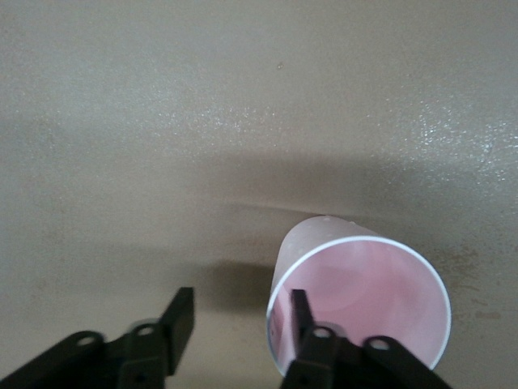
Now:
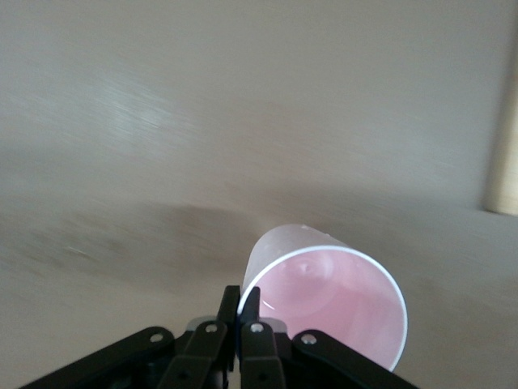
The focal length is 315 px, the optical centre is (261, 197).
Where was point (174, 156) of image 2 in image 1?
[449, 184]
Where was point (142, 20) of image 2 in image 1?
out of view
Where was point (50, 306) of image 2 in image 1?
[275, 369]
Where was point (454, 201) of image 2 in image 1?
out of view
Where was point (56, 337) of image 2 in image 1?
out of view
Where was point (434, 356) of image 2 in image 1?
out of view
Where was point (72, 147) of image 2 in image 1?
[319, 174]
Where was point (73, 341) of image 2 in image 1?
out of view
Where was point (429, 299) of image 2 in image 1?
out of view
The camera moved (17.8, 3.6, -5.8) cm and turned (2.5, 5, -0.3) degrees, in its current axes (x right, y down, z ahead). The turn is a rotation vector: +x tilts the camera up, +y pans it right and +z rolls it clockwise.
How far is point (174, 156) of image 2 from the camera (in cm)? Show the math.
Match in image 1: (449, 184)
Lens distortion: small
Without the rotation = (449, 184) rotated by (-2.5, -5, 0.3) degrees = (413, 199)
Shift in x = 413 - 174 = 239 px
Pixels from centre = 413 - 261 = 152 px
Depth = (focal length · move right - pixels from centre · move ahead) / shift = (315 · 17.8 - 152 · (-5.8)) / 239 = (5607 - (-881.6)) / 239 = 6488.6 / 239 = 27.1 cm
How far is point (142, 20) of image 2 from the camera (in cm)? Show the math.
Match in image 1: out of view, so can't triangulate
Depth ≈ 25.3 cm
